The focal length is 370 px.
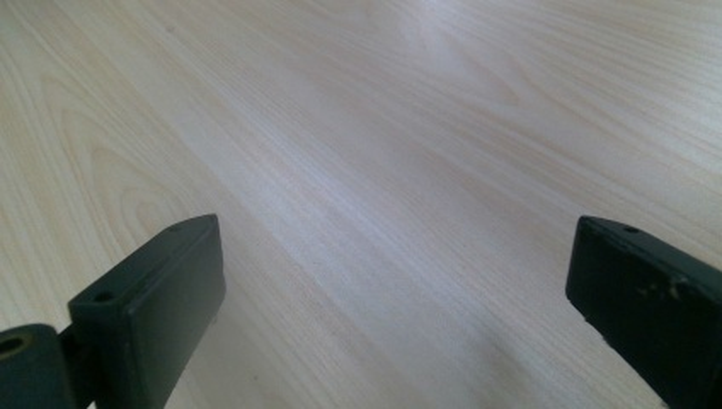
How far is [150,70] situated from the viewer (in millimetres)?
220

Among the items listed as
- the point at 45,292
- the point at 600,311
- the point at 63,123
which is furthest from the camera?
the point at 63,123

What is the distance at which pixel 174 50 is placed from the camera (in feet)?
0.749

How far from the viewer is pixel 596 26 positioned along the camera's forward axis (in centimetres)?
20.3

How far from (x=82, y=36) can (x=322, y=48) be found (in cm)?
16.7

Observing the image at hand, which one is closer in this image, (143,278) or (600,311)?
(143,278)

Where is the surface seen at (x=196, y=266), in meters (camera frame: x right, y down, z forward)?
(-0.035, 0.013, 0.078)

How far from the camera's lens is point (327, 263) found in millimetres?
149

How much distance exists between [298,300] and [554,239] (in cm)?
10.3

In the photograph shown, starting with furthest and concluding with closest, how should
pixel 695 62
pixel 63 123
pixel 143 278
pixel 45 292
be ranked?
pixel 63 123 > pixel 695 62 > pixel 45 292 > pixel 143 278

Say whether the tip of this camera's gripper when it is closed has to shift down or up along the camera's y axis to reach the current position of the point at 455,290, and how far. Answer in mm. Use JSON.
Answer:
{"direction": "down", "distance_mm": 26}

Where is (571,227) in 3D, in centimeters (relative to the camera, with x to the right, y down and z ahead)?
(8.4, 0.9, 14.7)

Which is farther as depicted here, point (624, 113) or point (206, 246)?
point (624, 113)

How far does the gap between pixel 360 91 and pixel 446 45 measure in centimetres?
5.8

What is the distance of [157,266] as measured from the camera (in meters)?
0.067

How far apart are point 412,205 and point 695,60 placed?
0.163m

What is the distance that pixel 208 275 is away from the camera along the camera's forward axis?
84 mm

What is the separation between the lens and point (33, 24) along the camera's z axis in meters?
0.257

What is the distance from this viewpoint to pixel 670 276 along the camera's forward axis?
66 millimetres

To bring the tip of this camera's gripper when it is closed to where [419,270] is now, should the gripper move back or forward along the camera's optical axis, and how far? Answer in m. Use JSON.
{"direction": "forward", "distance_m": 0.032}

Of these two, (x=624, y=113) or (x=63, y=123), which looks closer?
(x=624, y=113)

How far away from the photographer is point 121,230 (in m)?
0.166

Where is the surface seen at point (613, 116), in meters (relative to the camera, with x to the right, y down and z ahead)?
(0.118, -0.041, 0.172)

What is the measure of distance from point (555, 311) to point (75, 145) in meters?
0.241

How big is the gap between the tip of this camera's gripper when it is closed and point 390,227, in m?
0.042

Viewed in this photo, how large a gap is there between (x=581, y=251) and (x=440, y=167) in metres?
0.085

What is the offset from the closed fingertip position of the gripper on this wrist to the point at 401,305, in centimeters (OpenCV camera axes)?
(0.6, 3.1, 2.6)
